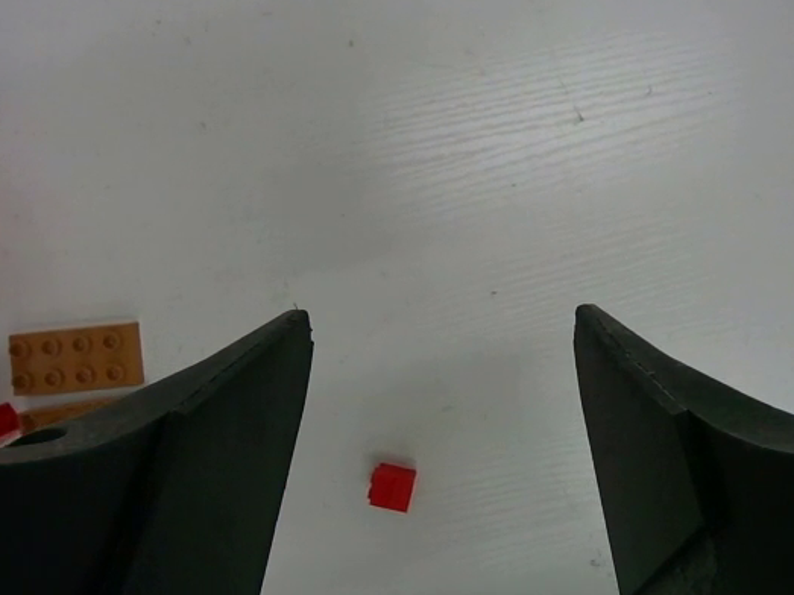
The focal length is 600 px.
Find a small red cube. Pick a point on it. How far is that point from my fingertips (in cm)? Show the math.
Where the fingertips would meet: at (442, 320), depth ≈ 14.9 cm
Small red cube: at (392, 486), depth ≈ 29.5 cm
Forward = object depth - fingertip depth = 29.5 - 14.9 = 14.6 cm
Right of the fingertips ≈ -3.0 cm
Down from the fingertips ≈ 10.1 cm
Straight-line distance = √(forward² + right² + down²) = √(14.6² + (-3.0)² + 10.1²) = 18.0 cm
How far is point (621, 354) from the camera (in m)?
0.107
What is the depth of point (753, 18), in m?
0.305
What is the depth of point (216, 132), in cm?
31.0
